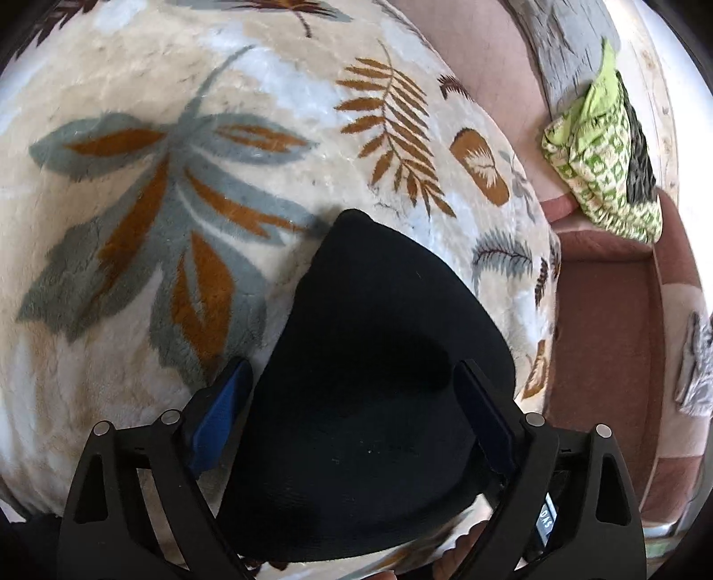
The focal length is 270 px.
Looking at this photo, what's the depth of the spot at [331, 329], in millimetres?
Roughly 117 millimetres.
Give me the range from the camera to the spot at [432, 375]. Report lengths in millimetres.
Roughly 131 millimetres.
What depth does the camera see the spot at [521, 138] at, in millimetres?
Roughly 408 millimetres.
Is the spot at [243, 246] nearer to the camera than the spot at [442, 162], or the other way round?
The spot at [243, 246].
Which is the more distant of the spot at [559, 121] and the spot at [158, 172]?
The spot at [559, 121].
